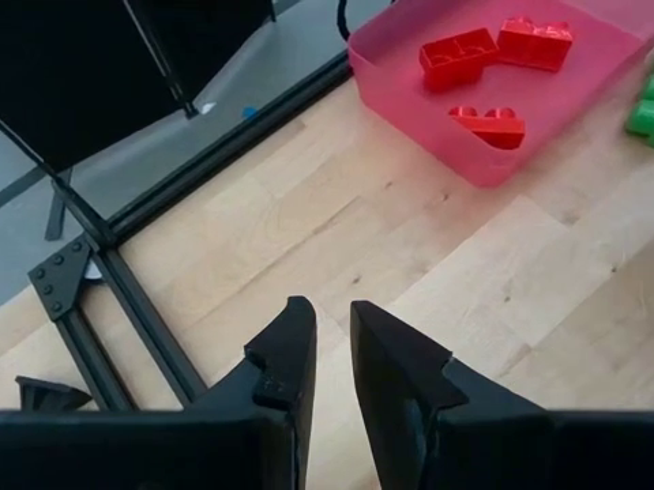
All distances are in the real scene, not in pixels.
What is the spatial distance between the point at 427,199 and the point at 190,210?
22.8 cm

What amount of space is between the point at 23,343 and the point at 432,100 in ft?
1.510

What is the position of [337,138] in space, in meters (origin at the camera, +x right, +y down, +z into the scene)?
(0.009, -0.108, 0.448)

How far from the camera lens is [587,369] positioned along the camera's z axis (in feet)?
1.112

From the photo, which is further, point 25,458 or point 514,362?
point 514,362

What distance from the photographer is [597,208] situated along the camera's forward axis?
0.390 meters

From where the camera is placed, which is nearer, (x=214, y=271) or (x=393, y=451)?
(x=393, y=451)

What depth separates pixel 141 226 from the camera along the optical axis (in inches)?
16.76

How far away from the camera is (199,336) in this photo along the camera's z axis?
378mm

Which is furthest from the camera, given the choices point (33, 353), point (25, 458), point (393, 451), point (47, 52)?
point (47, 52)

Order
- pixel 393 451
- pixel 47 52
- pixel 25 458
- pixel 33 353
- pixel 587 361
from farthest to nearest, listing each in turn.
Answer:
pixel 47 52
pixel 33 353
pixel 587 361
pixel 393 451
pixel 25 458

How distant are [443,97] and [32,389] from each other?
0.471m

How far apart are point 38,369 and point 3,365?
3.9cm

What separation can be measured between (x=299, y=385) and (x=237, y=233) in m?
0.360

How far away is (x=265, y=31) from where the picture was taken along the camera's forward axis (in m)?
1.981

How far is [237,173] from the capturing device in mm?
442

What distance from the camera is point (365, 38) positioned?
0.430 meters

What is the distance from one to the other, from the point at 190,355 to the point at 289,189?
0.590 feet

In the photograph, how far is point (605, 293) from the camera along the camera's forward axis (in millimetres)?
360

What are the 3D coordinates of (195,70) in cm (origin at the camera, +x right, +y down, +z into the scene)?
(-49.7, -66.0, 162.6)

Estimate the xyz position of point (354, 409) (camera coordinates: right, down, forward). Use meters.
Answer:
(0.021, 0.127, 0.343)

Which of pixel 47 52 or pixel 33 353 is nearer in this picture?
pixel 33 353

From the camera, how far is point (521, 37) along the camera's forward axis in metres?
0.433
